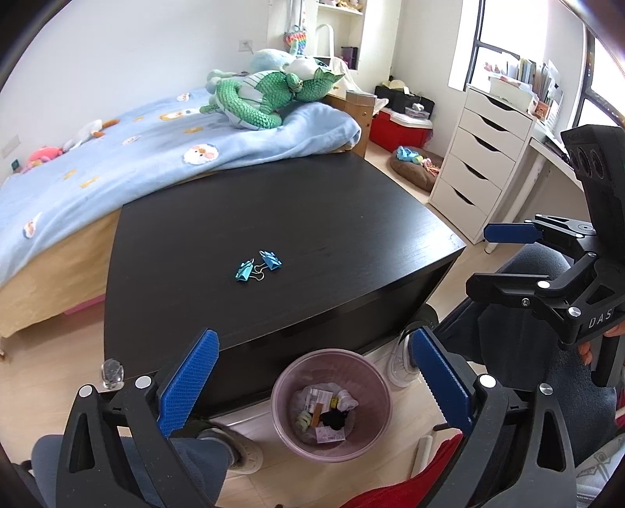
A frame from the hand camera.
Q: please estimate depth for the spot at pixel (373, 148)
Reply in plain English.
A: Approximately 1.602 m.
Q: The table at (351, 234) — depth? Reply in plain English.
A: Maybe 0.368 m.
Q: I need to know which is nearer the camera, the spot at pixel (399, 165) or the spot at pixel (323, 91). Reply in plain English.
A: Going with the spot at pixel (323, 91).
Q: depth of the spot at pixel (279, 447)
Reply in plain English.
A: Looks like 0.448 m.
